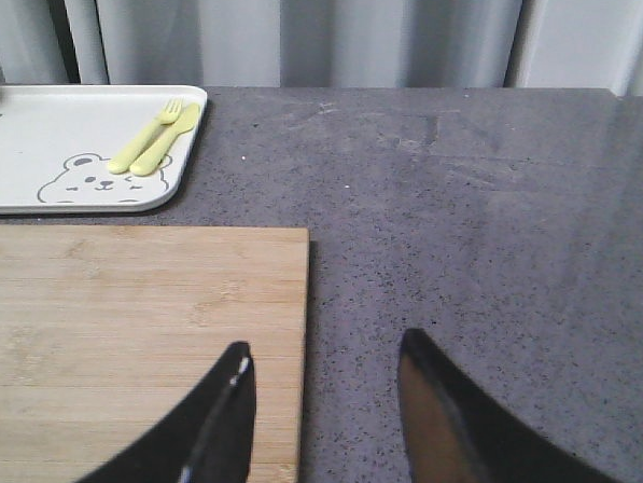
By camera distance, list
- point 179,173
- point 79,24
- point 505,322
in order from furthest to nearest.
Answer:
point 79,24, point 179,173, point 505,322

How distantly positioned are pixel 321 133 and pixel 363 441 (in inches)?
14.92

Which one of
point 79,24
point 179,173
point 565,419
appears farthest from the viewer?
point 79,24

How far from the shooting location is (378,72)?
0.712 metres

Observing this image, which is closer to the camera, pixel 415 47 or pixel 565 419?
pixel 565 419

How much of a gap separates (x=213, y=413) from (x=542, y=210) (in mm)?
447

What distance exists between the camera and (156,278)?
0.374m

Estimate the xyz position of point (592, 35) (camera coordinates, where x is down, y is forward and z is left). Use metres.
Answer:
(-0.255, 0.656, -0.335)

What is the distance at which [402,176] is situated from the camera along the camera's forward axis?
0.520m

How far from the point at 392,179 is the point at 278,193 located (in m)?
0.113

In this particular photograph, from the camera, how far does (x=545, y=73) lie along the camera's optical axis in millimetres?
690

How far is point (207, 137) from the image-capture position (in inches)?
22.94

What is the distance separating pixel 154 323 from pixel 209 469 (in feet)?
0.944

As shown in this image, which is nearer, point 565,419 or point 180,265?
point 565,419

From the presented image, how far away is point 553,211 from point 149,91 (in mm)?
483

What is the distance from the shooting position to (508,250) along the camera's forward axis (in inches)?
16.85

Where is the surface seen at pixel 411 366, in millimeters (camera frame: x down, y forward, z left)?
(23, 97, -16)

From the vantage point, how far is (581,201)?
486 millimetres

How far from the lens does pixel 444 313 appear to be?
0.372 metres

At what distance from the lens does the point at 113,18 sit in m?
0.658

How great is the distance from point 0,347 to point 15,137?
0.326 metres

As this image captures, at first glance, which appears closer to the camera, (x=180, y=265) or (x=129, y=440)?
(x=129, y=440)

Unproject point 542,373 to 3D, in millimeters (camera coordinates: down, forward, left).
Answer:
(81, 332, -136)
